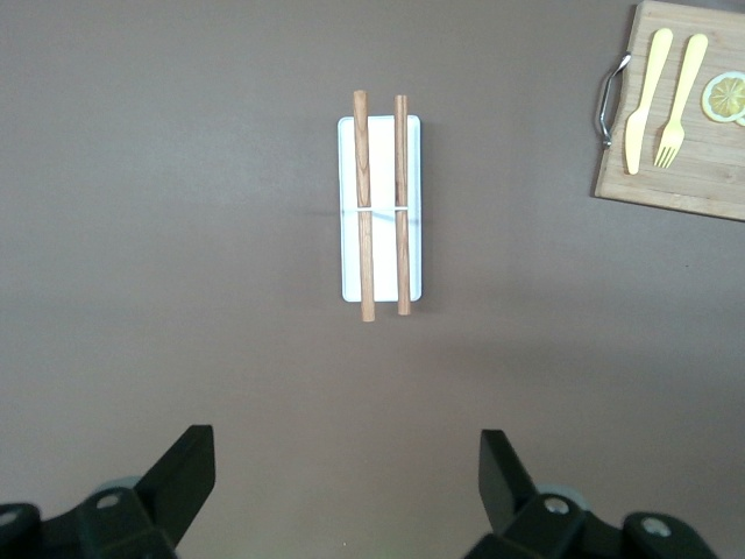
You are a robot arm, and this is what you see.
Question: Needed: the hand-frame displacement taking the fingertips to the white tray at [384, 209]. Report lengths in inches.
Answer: right 0.8 / up 4.6 / forward 13.9

